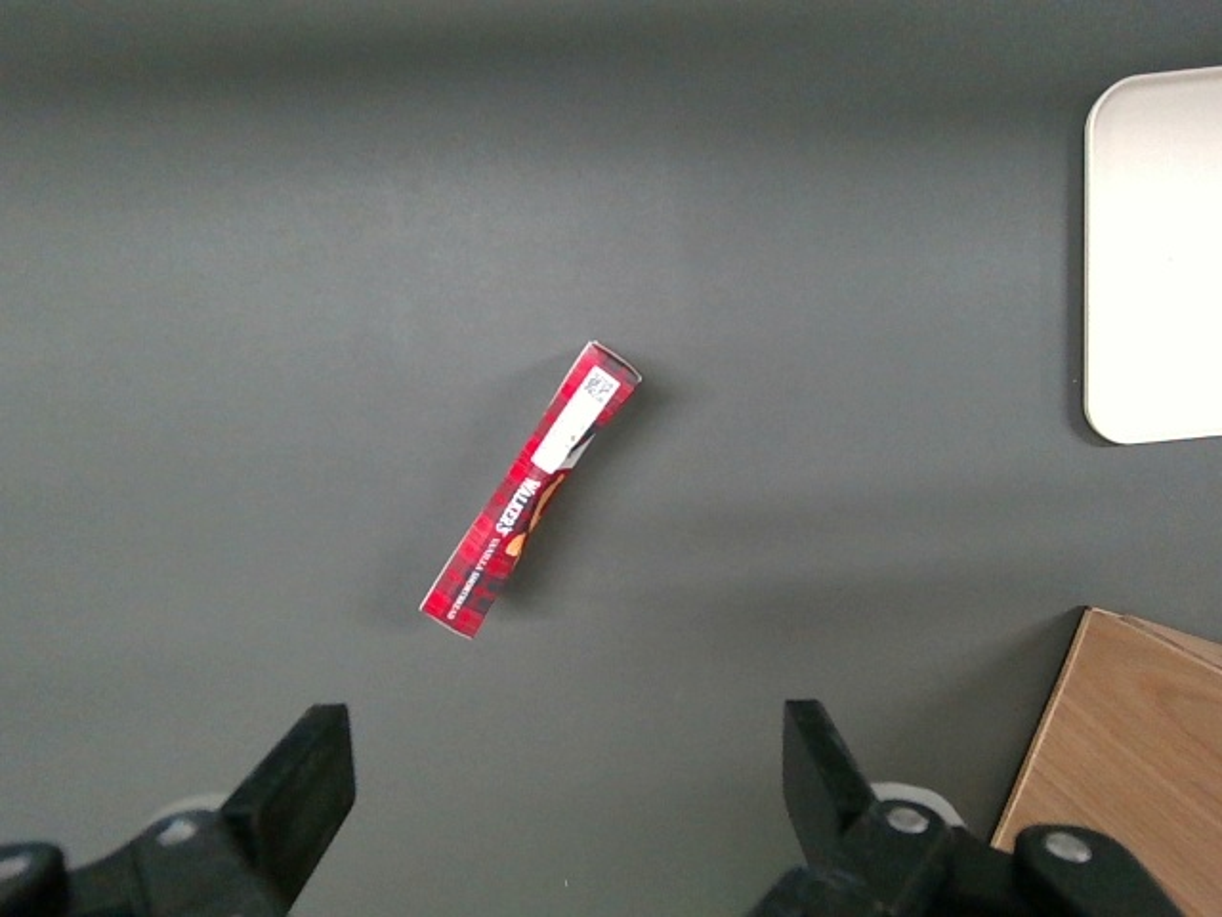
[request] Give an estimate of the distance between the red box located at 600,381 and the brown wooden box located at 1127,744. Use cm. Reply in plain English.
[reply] About 43.8 centimeters apart.
